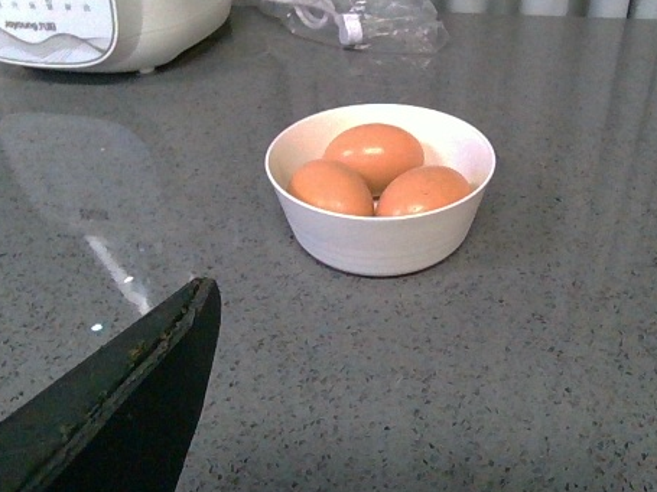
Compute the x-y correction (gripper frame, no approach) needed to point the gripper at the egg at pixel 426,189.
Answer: Move 0.6 centimeters to the right and 7.8 centimeters down.
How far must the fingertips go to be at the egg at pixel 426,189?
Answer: 17.7 centimeters, roughly.
